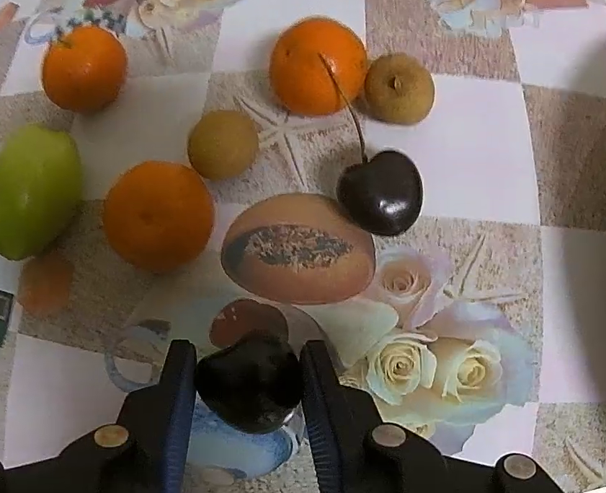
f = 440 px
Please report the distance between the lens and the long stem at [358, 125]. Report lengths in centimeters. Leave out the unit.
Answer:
15.7
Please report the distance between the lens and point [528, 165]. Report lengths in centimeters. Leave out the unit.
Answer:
15.1
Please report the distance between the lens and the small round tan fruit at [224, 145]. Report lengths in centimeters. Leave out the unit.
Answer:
14.5
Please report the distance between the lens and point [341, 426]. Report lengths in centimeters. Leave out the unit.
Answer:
8.2
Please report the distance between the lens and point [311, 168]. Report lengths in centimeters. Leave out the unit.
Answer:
16.0
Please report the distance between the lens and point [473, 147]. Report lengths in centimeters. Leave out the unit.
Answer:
15.5
